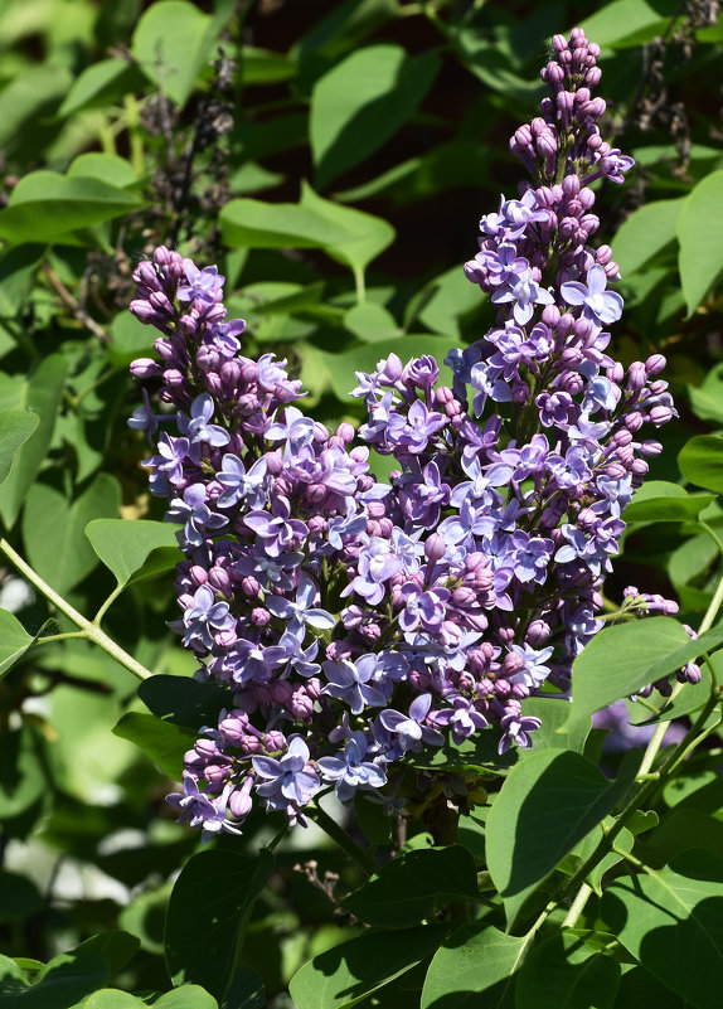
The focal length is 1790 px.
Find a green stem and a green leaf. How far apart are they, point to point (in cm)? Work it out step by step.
Green stem: at (341, 838), depth ≈ 51.1 cm
Green leaf: at (542, 819), depth ≈ 41.7 cm
Difference in the image plane ≈ 5.3 cm
Depth difference = 51.1 - 41.7 = 9.4 cm
Total distance = sqrt(difference in the image plane^2 + depth difference^2) = sqrt(5.3^2 + 9.4^2) = 10.8 cm
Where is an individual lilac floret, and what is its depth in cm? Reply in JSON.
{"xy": [287, 777], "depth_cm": 44.9}
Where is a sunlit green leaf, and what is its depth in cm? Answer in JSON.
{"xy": [212, 916], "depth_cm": 49.6}
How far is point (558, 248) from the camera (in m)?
0.47
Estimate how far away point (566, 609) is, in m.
0.48
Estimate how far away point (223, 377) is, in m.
0.45
